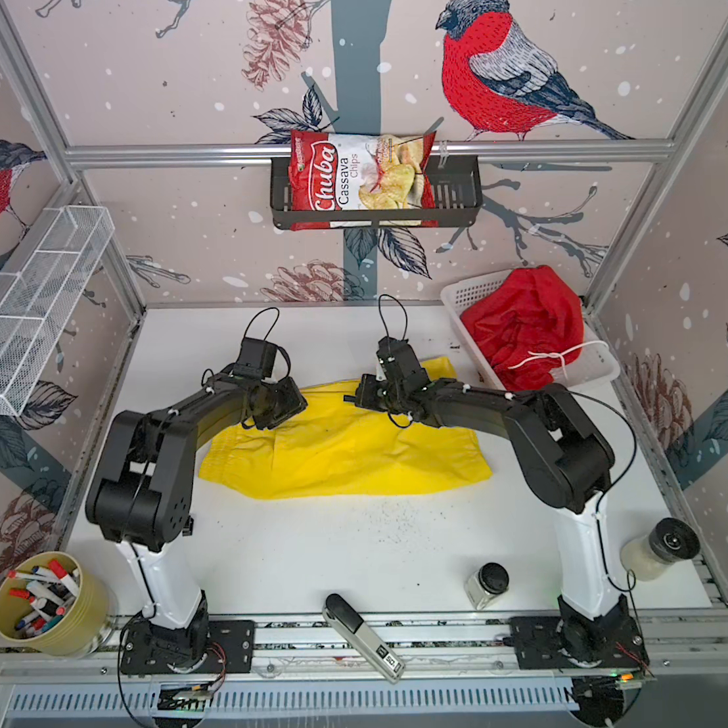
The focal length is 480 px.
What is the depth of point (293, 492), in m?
0.898
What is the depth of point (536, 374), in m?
1.036
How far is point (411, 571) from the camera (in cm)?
82.3
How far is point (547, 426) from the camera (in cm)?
61.7
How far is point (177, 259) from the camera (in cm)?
119.0
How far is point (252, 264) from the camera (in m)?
1.218
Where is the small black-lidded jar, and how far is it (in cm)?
(481, 587), 71.7 cm
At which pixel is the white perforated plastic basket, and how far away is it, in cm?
(460, 292), 115.4 cm
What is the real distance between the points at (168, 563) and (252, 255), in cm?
80.4
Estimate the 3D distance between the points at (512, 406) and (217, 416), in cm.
38.2
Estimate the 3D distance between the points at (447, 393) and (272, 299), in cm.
68.7
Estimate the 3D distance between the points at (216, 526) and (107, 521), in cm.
40.4
